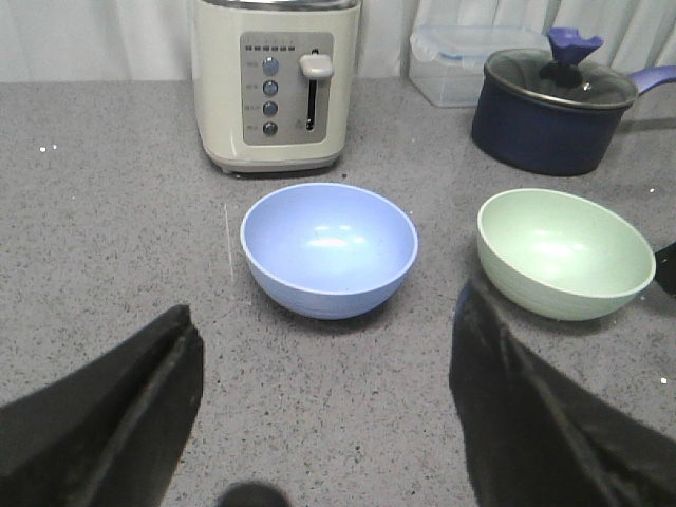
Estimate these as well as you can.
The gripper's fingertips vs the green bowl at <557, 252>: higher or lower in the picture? Lower.
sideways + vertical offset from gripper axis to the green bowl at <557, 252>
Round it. 20 cm to the right and 11 cm down.
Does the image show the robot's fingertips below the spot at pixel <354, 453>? No.
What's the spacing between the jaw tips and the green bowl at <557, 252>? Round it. 40 cm.
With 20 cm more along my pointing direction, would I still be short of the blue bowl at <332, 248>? yes
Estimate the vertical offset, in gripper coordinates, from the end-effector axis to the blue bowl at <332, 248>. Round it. 10 cm down.
